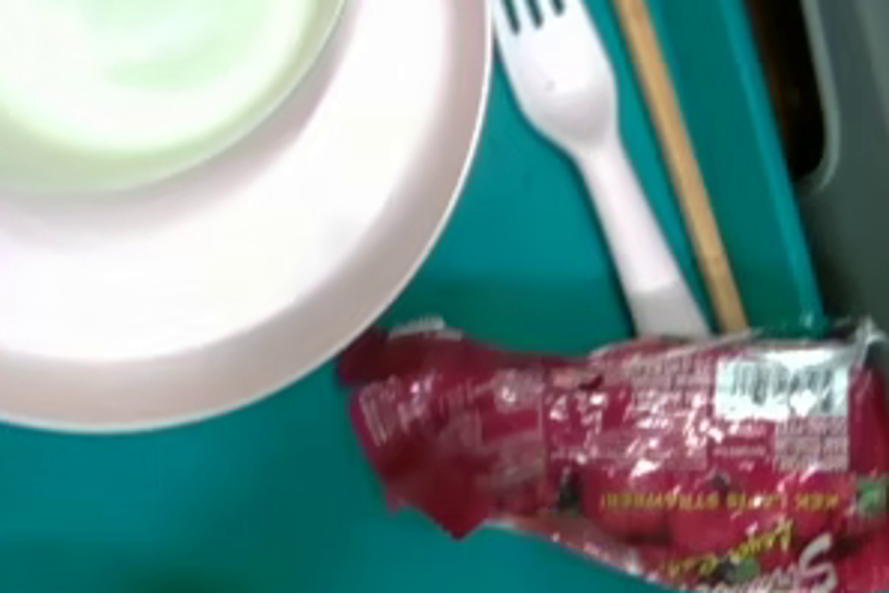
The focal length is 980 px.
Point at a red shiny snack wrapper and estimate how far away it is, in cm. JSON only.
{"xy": [683, 456], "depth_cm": 22.8}
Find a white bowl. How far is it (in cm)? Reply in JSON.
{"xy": [64, 19], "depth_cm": 23.3}
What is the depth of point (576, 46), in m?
0.243
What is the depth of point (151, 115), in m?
0.237
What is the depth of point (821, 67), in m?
0.224
